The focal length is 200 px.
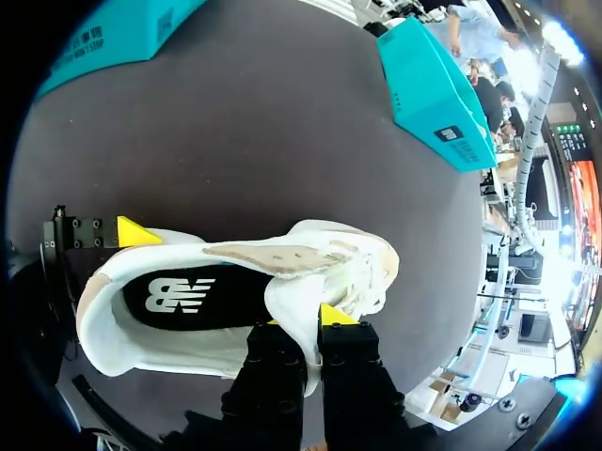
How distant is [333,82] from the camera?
242 millimetres

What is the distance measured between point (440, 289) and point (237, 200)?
0.463m

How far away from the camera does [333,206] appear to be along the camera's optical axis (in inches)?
9.32

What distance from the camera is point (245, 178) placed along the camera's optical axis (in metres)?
0.186

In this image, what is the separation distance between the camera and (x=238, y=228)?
0.183 m

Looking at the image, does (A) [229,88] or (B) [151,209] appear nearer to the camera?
(B) [151,209]

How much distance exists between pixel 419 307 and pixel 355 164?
306mm

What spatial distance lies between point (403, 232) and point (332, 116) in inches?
8.35

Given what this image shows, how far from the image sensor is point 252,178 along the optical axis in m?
0.189

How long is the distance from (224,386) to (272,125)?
1.023ft

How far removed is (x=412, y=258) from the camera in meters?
0.320

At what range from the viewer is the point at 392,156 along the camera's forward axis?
0.298 meters

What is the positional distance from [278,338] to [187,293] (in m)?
0.094

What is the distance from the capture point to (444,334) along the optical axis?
43.1 cm

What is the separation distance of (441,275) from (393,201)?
9.83 inches

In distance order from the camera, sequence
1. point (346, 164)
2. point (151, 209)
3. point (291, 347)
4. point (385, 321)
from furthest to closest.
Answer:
1. point (385, 321)
2. point (346, 164)
3. point (151, 209)
4. point (291, 347)

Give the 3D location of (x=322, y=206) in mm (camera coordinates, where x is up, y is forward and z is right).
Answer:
(29, 229, 9)

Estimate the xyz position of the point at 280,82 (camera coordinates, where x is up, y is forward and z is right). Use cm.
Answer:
(19.3, 20.1, -4.3)

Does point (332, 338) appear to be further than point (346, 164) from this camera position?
No

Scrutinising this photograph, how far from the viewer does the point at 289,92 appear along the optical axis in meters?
0.208

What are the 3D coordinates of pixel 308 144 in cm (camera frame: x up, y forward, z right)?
(10.4, 22.1, -0.7)

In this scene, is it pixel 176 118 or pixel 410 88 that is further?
pixel 410 88

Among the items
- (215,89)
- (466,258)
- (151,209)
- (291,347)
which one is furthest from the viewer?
(466,258)
